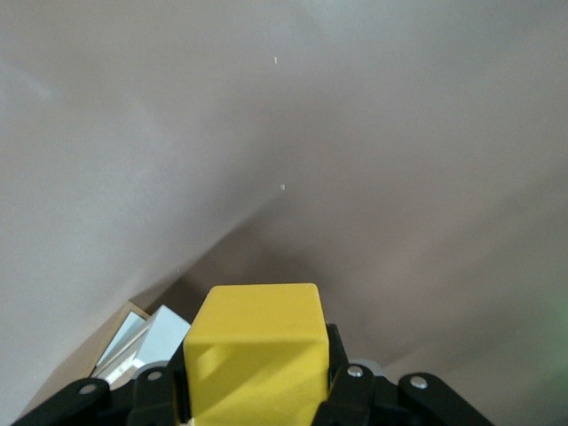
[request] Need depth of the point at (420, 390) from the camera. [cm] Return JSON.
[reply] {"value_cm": 10.1}
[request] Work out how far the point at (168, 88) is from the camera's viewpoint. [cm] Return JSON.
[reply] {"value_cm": 39.7}
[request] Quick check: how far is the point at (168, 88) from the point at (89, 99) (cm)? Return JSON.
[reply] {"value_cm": 9.9}
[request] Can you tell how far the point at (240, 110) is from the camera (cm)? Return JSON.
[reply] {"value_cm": 40.6}
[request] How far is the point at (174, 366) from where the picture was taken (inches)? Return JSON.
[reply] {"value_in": 4.7}
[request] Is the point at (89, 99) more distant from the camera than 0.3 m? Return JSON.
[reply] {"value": true}
